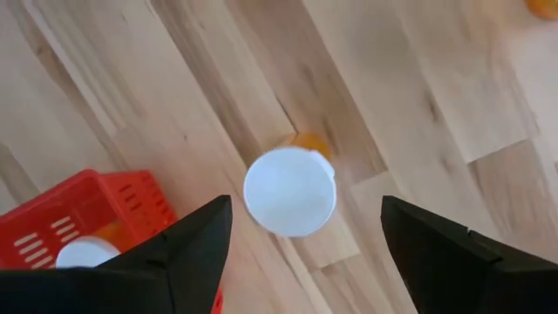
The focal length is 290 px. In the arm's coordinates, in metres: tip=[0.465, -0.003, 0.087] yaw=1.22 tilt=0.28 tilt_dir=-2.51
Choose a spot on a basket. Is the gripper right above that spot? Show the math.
Basket: pixel (98, 200)
Where the gripper would land: (318, 186)
Error right in the picture ≈ -0.189 m
Error up in the picture ≈ -0.042 m
Picture right, in the arm's axes = (cos(yaw), sin(yaw)) = (cos(1.22), sin(1.22)) = (0.344, 0.939)
Picture up, in the arm's axes = (-sin(yaw), cos(yaw)) = (-0.939, 0.344)
Move = error right × picture right + error up × picture up = -0.189 × (0.344, 0.939) + (-0.042) × (-0.939, 0.344) = (-0.026, -0.192) m
New position = tip + move = (0.465, -0.003) + (-0.026, -0.192) = (0.439, -0.195) m
Distance to move = √((-0.026)² + (-0.192)²) = 0.194 m
Lined up (within 0.02 m)? 0.194 ≥ 0.02, so no
